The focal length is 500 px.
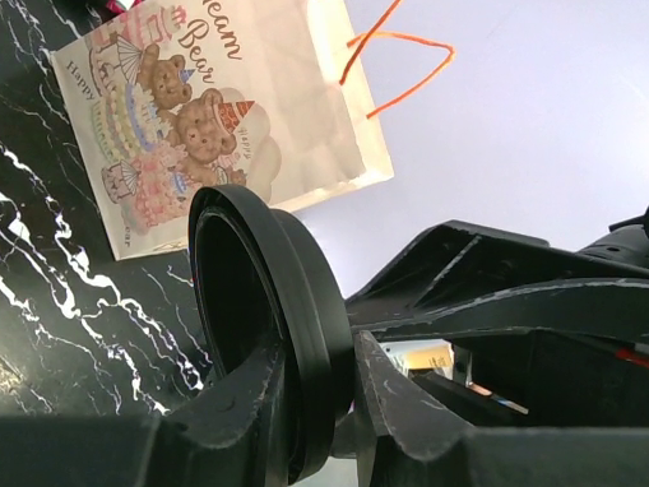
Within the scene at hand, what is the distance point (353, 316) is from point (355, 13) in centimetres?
65.5

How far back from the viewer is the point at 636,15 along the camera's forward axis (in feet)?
2.10

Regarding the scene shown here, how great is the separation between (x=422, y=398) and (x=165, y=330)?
49.2 cm

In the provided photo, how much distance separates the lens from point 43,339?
40.6 cm

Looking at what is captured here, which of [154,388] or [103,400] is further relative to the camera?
[154,388]

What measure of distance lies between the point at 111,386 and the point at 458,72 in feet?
1.96

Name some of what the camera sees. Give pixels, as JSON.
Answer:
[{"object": "black plastic lid", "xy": [267, 332]}]

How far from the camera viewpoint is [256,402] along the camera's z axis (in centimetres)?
8.5

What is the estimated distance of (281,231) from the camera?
0.12 meters

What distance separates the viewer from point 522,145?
2.356 feet

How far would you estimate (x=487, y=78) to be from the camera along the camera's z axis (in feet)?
2.32

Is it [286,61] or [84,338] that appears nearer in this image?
[286,61]

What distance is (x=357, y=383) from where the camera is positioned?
0.375ft

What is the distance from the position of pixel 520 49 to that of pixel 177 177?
1.649 feet

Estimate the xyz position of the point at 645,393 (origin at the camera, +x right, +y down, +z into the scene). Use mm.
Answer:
(117, 54, 174)

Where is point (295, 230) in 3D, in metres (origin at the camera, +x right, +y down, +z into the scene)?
(-0.008, -0.003, 0.131)

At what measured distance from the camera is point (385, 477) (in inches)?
2.69

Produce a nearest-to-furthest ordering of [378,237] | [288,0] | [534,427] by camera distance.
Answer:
[534,427] → [288,0] → [378,237]
